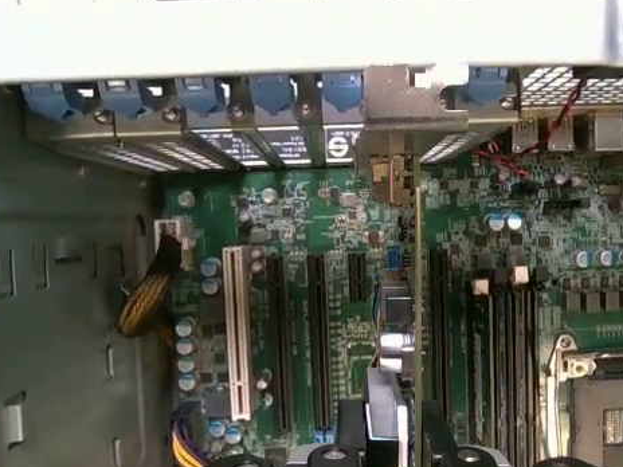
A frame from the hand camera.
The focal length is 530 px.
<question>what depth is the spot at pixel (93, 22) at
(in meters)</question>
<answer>I'd estimate 0.120 meters.</answer>
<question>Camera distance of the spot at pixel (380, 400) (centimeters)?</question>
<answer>It's 13.6 centimeters away.</answer>
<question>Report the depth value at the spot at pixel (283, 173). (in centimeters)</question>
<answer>That's 27.2 centimeters.</answer>
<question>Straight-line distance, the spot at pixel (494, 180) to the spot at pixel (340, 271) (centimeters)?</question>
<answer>Estimated: 9.2 centimeters.</answer>
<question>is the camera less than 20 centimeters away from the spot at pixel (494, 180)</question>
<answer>No</answer>
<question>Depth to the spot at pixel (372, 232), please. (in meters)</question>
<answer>Around 0.268 meters.</answer>
